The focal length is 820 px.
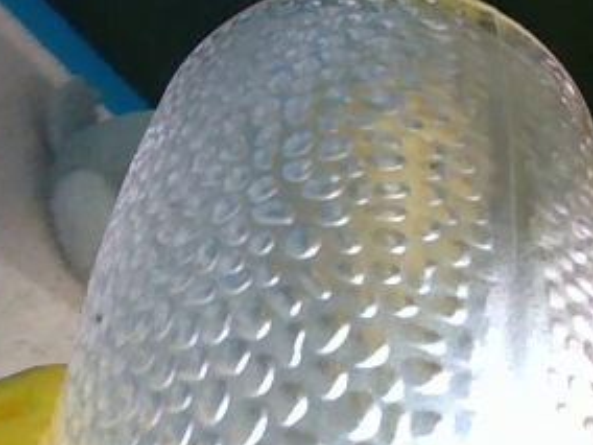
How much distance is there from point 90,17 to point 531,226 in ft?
2.307

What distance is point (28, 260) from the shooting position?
546 mm

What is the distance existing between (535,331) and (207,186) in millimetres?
32

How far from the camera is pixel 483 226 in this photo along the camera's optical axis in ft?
0.234

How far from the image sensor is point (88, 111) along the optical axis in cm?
61.1

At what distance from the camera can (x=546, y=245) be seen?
2.88 inches

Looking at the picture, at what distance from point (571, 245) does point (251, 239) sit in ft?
0.097

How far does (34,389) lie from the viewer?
0.083m

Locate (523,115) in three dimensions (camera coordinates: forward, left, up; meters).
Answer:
(0.082, -0.023, 0.011)

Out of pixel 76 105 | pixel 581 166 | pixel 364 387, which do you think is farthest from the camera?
pixel 76 105

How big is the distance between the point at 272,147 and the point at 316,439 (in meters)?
0.029

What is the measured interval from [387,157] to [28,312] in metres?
0.486

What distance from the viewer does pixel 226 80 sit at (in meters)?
0.089

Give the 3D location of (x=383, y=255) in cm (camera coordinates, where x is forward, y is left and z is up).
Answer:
(6.8, -0.7, -0.3)

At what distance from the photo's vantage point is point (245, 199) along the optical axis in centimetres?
7.4

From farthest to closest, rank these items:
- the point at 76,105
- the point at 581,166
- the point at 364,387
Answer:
the point at 76,105, the point at 581,166, the point at 364,387

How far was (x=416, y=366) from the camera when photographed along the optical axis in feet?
0.206

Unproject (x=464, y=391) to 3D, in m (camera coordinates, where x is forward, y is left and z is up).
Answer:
(0.063, -0.013, -0.013)

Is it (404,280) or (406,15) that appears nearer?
(404,280)

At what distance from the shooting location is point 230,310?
0.222 feet

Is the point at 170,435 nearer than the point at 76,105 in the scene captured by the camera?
Yes

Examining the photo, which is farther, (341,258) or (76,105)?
(76,105)

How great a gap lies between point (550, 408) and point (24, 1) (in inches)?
28.65
